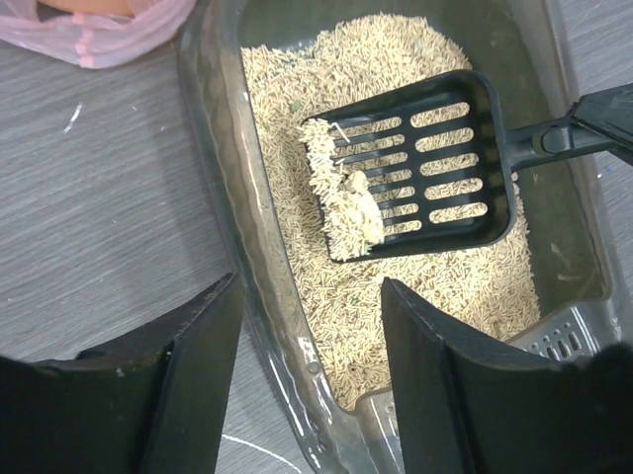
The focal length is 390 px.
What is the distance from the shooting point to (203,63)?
203 millimetres

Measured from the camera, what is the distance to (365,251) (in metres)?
0.242

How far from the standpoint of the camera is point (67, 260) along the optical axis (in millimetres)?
268

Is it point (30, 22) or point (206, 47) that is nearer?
point (206, 47)

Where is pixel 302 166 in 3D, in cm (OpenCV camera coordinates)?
(-1.1, -5.5, 29.3)

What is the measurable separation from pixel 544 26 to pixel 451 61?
88 millimetres

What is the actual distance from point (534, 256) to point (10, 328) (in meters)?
0.403

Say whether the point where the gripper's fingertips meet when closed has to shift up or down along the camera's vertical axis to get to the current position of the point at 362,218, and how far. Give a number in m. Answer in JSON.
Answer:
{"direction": "up", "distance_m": 0.029}

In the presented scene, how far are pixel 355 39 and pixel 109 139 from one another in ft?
0.682

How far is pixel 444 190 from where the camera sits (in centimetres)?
23.1

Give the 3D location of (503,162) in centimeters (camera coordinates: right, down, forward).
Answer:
(10.1, -4.1, 20.8)

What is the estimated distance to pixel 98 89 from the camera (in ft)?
0.919

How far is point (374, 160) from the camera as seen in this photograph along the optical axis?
0.244m

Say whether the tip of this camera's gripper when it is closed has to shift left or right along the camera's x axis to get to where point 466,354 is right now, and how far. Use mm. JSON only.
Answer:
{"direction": "right", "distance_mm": 31}

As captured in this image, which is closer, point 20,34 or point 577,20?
point 20,34

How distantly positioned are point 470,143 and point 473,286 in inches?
5.64

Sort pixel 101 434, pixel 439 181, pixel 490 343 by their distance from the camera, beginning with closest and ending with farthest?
pixel 101 434
pixel 490 343
pixel 439 181

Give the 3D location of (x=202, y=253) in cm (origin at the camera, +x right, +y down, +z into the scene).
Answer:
(-8.5, 1.1, 28.8)

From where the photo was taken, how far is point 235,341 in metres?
0.137

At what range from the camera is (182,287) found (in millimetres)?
283

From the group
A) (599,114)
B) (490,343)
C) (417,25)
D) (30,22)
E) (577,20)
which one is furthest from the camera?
(577,20)

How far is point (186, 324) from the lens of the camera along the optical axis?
93 mm

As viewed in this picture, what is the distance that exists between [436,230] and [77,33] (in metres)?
0.275

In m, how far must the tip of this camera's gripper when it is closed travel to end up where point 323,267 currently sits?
0.142

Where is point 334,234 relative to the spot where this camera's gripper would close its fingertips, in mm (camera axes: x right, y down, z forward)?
(13, -20, 89)

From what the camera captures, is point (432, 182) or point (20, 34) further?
point (20, 34)

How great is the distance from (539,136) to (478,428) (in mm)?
189
